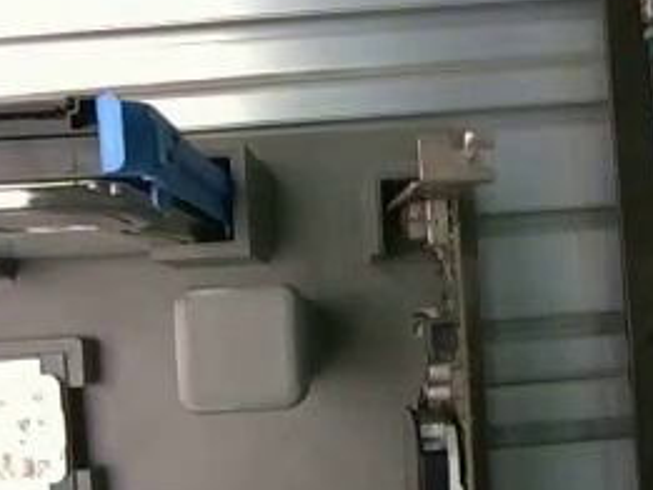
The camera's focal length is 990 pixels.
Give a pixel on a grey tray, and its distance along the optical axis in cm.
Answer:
(133, 471), 36.5 centimeters
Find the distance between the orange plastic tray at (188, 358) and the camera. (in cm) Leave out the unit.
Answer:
Not in this picture
